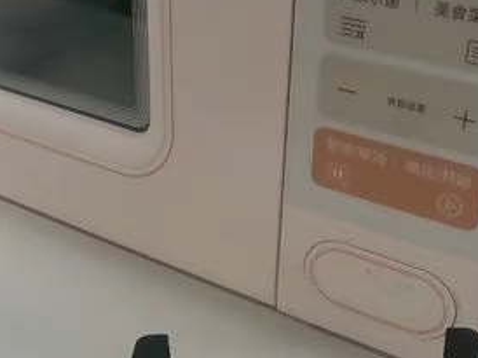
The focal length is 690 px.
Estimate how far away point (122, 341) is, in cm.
27.9
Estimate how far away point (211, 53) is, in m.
0.246
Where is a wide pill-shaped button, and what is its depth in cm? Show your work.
Location: (379, 285)
Opposite edges: (308, 261), (452, 318)
Size in the image = sqrt((452 - 308)^2 + (318 - 261)^2) = 155 px
Actual size: about 5.6 cm
Depth = focal length * actual size / size in the image = 690 * 5.6 / 155 = 24.9 cm
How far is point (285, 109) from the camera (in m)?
0.239
